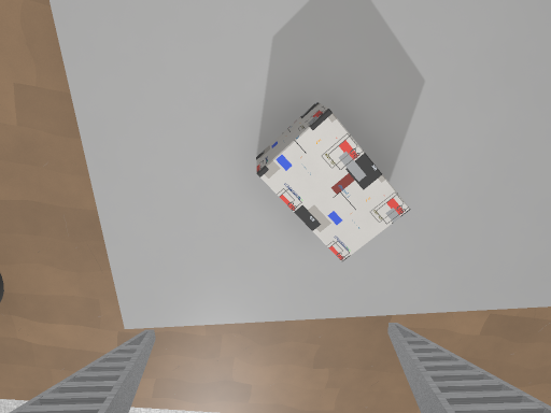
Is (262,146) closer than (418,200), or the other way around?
(262,146)

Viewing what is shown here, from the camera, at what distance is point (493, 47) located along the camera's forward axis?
0.256 m

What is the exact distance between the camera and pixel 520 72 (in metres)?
0.263

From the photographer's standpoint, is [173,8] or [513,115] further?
[513,115]

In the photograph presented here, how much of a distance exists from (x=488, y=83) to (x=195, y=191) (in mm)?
245

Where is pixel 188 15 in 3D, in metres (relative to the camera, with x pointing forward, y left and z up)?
(0.237, 0.060, 0.131)

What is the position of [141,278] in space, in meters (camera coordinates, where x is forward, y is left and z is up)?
(0.312, 0.121, -0.065)

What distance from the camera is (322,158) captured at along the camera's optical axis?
0.230m

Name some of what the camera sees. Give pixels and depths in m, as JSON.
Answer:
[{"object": "box", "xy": [329, 182], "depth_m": 0.236}]

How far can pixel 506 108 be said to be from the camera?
0.273 metres

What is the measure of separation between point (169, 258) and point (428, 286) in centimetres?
24.6

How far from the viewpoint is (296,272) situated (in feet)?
1.046

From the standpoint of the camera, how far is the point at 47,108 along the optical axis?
0.257 metres

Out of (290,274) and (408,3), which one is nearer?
(408,3)

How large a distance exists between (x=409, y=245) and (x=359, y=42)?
0.179 meters

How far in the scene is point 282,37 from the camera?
245mm

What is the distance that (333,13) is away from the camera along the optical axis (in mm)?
242

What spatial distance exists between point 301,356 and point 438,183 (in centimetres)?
21.9
